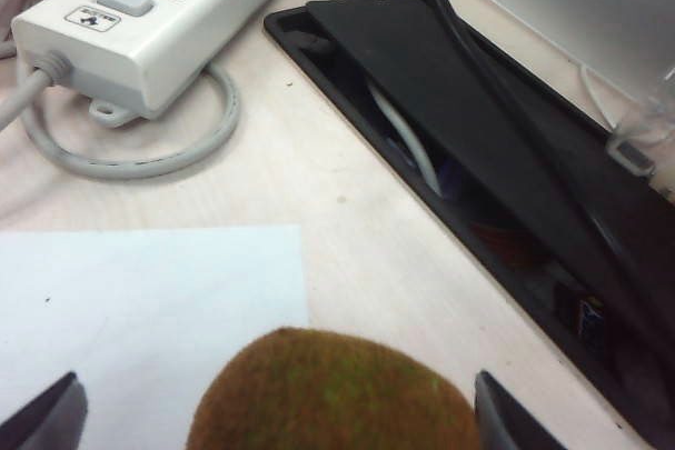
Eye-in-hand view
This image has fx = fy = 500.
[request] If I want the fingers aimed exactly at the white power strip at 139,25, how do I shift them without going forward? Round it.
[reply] 3 inches to the left and 1 inch up, then it's aligned.
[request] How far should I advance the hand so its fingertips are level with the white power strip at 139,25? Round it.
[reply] 5 inches.
